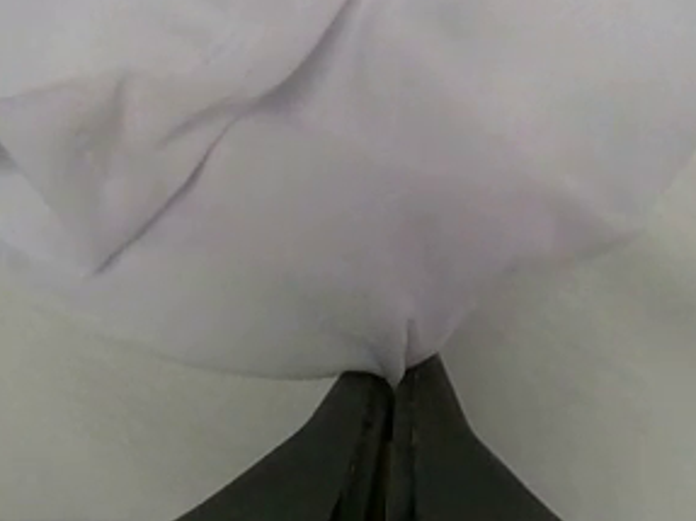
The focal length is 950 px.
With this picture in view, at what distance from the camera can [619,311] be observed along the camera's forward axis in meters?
0.174

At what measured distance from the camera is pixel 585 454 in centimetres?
18.1

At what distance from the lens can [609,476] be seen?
0.595ft

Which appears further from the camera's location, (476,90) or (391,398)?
(476,90)

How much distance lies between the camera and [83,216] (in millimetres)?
186

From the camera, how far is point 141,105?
178 millimetres

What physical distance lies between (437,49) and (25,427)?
0.117m

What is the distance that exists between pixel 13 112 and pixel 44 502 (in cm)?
8.4

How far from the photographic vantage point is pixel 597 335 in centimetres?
17.6

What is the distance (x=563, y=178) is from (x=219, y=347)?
0.075m

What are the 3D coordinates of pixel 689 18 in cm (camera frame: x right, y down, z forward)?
(6.0, -4.2, 16.1)

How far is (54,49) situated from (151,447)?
81mm

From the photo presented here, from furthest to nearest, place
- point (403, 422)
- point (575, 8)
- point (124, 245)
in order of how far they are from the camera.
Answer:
1. point (124, 245)
2. point (575, 8)
3. point (403, 422)

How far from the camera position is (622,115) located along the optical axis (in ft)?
0.546

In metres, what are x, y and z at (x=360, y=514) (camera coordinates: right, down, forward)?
(0.001, 0.023, 0.086)

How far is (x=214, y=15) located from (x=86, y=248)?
5.2cm

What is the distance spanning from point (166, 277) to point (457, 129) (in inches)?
2.51

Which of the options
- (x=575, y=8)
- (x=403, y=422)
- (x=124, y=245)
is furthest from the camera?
(x=124, y=245)

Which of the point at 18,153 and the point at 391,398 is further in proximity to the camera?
the point at 18,153

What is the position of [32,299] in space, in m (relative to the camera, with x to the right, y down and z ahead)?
(-0.063, 0.008, 0.199)

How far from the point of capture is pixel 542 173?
171 millimetres

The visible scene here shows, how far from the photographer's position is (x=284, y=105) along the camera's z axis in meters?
0.177

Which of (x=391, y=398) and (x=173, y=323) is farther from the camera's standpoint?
(x=173, y=323)
